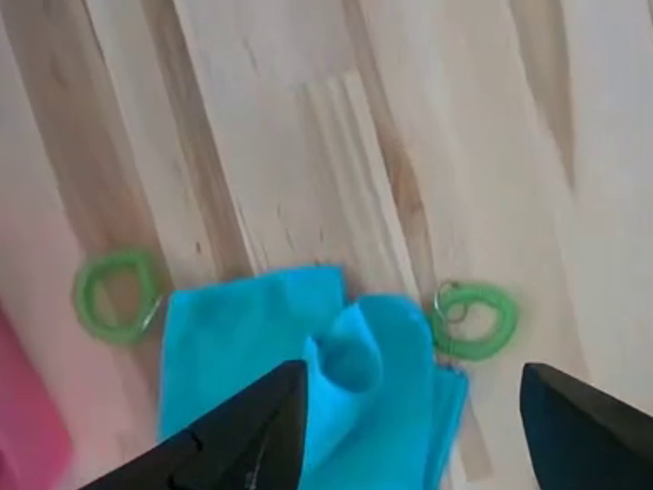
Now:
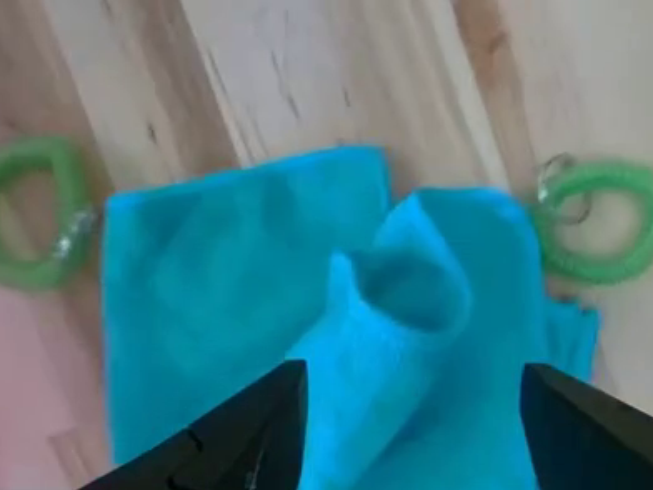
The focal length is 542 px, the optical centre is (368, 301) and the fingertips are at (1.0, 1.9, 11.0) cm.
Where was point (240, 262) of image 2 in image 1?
[249, 336]
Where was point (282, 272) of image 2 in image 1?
[274, 344]
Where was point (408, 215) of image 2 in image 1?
[353, 314]
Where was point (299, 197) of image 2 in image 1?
[288, 298]
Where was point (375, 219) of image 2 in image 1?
[334, 314]
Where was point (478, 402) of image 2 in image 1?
[390, 428]
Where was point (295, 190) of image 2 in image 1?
[286, 293]
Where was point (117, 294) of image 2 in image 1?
[171, 351]
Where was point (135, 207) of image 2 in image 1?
[187, 299]
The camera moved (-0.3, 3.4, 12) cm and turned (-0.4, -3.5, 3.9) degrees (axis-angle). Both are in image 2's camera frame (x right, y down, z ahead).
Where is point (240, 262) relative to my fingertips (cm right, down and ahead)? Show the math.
Same point in image 1: (249, 336)
Lens distortion: small
With the camera's turn undone = (249, 336) rotated by (0.4, 3.5, -3.9) degrees = (286, 339)
Shift in y = 339 - 262 = 77 px
Pixels from centre = 339 - 301 = 38 px
Depth = (focal length × move down - pixels from centre × move ahead) / shift = (542 × 3.4 - 38 × 12) / 77 = (1842.8 - 456) / 77 = 1386.8 / 77 = 18.0 cm
Right of the camera = (x - centre x) × depth / focal length = (240 - 368) × 18.0 / 542 = -4.3 cm
Down from the camera = (y - centre y) × depth / focal length = (262 - 301) × 18.0 / 542 = -1.3 cm
Offset = (right, down, depth) - fingertips = (-4.3, -1.3, 18.0) - (1.0, 1.9, 11.0) = (-5.3, -3.2, 7.0) cm
Between the fingers? no
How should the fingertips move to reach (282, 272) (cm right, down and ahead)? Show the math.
Same point in image 1: (274, 344)
Lens distortion: small
With the camera's turn undone = (274, 344) rotated by (0.4, 3.5, -3.9) degrees = (311, 345)
Shift in y = 345 - 272 = 73 px
Pixels from centre = 345 - 301 = 44 px
Depth = (focal length × move down - pixels from centre × move ahead) / shift = (542 × 3.4 - 44 × 12) / 73 = (1842.8 - 528) / 73 = 1314.8 / 73 = 18.0 cm
Right of the camera = (x - centre x) × depth / focal length = (282 - 368) × 18.0 / 542 = -2.9 cm
Down from the camera = (y - centre y) × depth / focal length = (272 - 301) × 18.0 / 542 = -1.0 cm
Offset = (right, down, depth) - fingertips = (-2.9, -1.0, 18.0) - (1.0, 1.9, 11.0) = (-3.9, -2.9, 7.0) cm
Between the fingers? no
